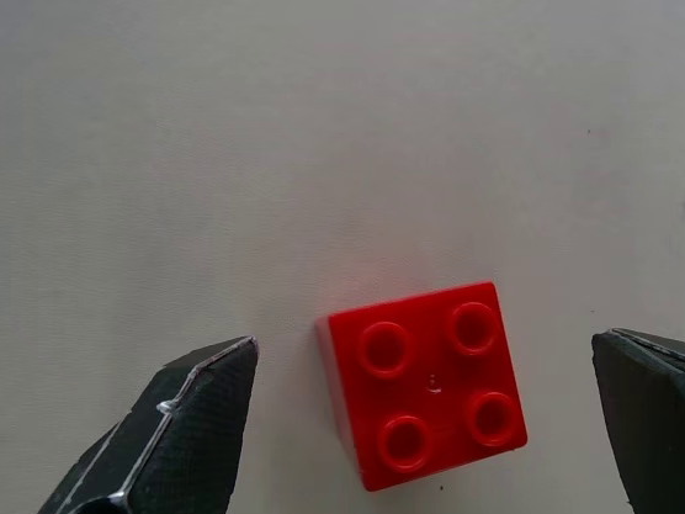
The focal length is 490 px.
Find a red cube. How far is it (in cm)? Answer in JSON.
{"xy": [424, 393], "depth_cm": 9.8}
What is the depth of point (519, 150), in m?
0.140
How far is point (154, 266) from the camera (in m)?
0.111
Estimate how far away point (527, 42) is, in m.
0.145
